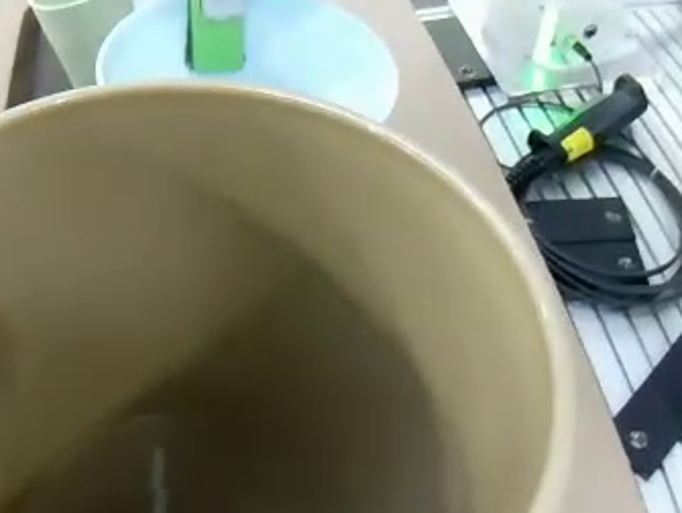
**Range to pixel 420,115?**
682 millimeters

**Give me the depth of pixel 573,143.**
799 millimeters

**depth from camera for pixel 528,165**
801 millimeters

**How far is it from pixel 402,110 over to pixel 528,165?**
192 millimeters

